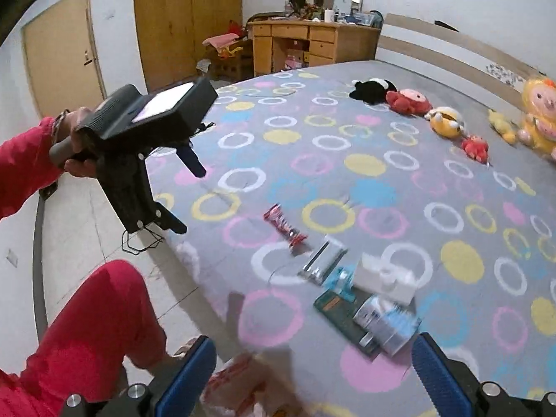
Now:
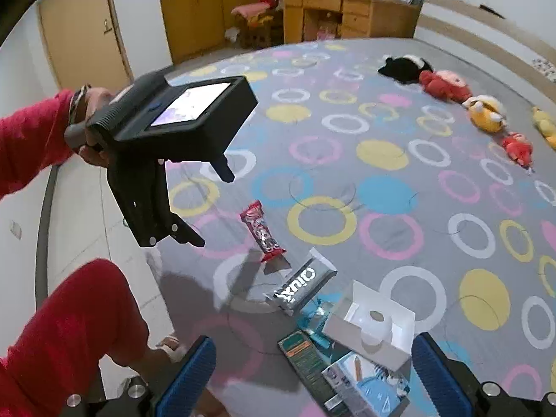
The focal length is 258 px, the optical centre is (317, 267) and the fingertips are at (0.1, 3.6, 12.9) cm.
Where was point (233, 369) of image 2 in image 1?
[280, 330]
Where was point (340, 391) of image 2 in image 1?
[371, 327]
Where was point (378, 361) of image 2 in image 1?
[395, 297]
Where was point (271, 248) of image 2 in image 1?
[296, 236]
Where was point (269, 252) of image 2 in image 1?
[294, 239]
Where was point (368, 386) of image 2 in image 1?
[391, 316]
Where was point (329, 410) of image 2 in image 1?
[364, 347]
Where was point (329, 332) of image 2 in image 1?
[356, 282]
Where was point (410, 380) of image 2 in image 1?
[420, 314]
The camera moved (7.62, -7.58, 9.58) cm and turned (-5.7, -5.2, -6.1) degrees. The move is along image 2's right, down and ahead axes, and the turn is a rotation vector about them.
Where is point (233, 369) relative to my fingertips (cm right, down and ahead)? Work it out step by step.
Same point in image 1: (280, 330)
Lens distortion: too large to triangulate
Depth by eye ≈ 29.2 cm
Right of the camera ≈ -10.5 cm
Down from the camera ≈ 12.8 cm
From the fingertips = (right, down, depth) - fingertips = (-10.5, 12.8, 29.2) - (0.1, 3.6, 12.9) = (-10.6, 9.2, 16.3) cm
Between the fingers? no
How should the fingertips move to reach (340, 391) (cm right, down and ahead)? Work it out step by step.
Same point in image 1: (371, 327)
Lens distortion: too large to triangulate
Depth by eye ≈ 25.6 cm
Right of the camera ≈ 2.6 cm
Down from the camera ≈ 13.5 cm
From the fingertips = (right, down, depth) - fingertips = (2.6, 13.5, 25.6) - (0.1, 3.6, 12.9) = (2.5, 9.9, 12.7) cm
Between the fingers? no
